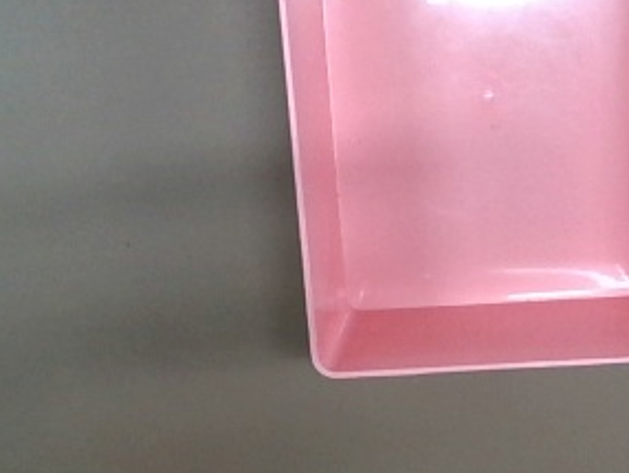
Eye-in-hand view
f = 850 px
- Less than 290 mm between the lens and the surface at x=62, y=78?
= No
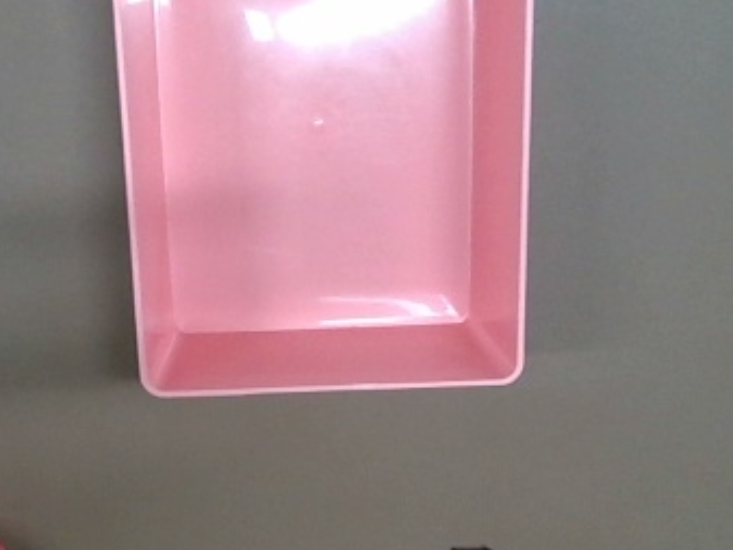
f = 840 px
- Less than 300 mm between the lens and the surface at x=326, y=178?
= No
